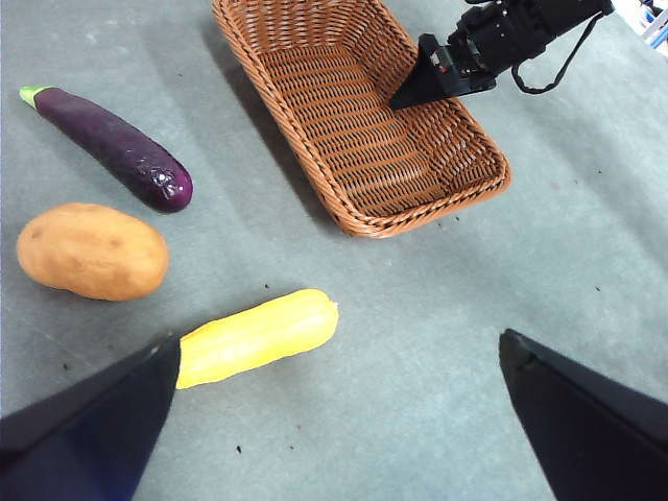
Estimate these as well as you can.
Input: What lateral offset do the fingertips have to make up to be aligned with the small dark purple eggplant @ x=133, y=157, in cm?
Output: 16.1 centimetres to the left or so.
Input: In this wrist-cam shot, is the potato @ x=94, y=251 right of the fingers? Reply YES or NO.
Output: NO
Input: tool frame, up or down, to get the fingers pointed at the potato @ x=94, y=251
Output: You'd move down.
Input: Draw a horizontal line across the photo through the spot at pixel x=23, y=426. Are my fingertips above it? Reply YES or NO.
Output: YES.
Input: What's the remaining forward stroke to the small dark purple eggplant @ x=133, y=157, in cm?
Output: Roughly 25.5 centimetres.
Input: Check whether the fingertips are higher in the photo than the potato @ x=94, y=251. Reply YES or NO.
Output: NO.
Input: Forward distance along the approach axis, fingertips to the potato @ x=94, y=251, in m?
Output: Close to 0.167 metres.
